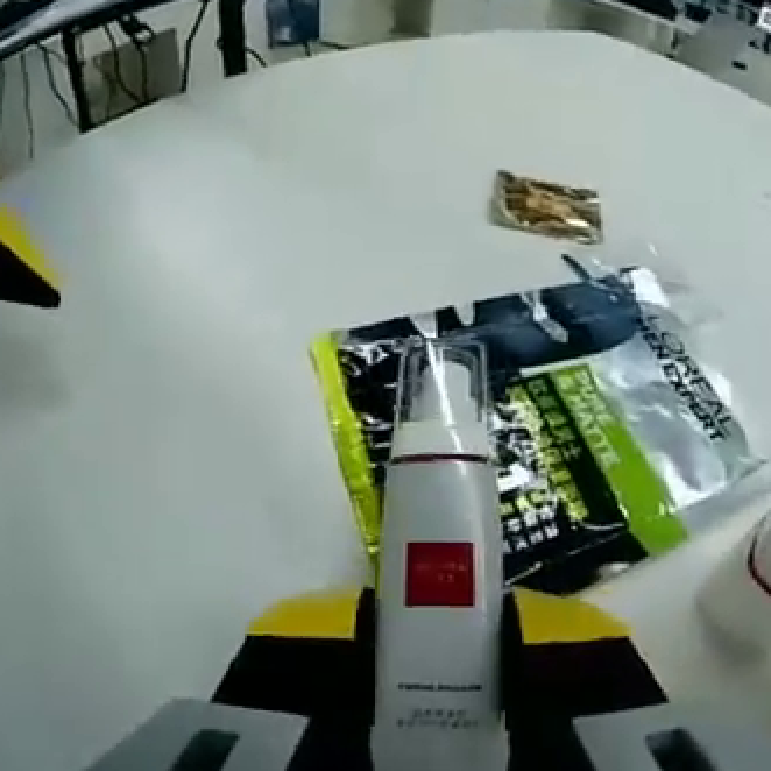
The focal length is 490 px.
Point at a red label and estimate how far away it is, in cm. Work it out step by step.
Location: (439, 564)
Edges: (406, 574), (474, 574)
Size in the image = 474 - 406 = 68 px
True size ~ 1.5 cm
Depth = focal length * true size / size in the image = 490 * 1.5 / 68 = 10.8 cm
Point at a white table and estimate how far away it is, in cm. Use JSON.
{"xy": [173, 422], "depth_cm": 15.7}
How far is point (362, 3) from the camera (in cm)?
271.1
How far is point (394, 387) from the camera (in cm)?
17.4
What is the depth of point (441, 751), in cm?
7.9
